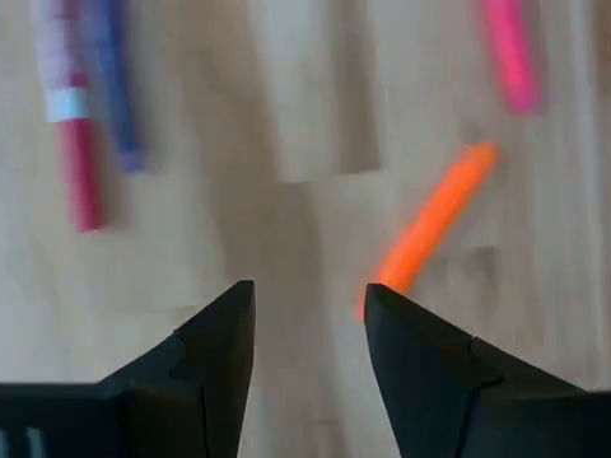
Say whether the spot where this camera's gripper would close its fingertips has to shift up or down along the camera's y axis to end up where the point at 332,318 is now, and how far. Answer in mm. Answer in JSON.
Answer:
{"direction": "down", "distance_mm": 20}

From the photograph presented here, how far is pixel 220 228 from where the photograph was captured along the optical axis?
17.9cm

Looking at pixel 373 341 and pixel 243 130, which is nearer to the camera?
pixel 373 341

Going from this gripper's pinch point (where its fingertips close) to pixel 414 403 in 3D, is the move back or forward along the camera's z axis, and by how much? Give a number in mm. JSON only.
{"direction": "back", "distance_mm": 30}

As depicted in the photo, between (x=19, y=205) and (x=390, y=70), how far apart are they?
0.563 ft

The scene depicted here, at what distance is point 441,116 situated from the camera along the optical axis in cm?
17.6

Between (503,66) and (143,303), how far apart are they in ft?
0.60

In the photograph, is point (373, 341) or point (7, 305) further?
point (7, 305)

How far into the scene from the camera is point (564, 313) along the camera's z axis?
7.33 inches

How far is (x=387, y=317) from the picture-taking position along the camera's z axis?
0.298 feet

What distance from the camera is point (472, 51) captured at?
17.4 cm

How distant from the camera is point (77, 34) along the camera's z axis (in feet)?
0.54

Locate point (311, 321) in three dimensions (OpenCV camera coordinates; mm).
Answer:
(2, 41, 184)

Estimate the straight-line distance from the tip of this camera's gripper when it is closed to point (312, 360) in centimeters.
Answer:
8.6

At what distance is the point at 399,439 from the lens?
87mm

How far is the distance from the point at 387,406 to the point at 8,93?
0.19 m

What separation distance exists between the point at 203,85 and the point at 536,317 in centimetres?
17.6

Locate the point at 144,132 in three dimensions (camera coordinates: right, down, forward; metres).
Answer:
(-0.070, -0.041, 0.174)

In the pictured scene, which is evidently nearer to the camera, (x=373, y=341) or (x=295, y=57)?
(x=373, y=341)

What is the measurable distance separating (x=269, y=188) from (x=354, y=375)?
92mm

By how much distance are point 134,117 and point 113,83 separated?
1.6 centimetres

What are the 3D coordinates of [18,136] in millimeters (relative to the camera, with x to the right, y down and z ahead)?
(-126, -41, 172)

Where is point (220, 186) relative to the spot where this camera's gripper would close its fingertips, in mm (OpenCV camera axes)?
(-40, -39, 67)

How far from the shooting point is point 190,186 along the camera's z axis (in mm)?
177

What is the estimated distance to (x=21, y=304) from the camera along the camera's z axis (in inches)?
7.09
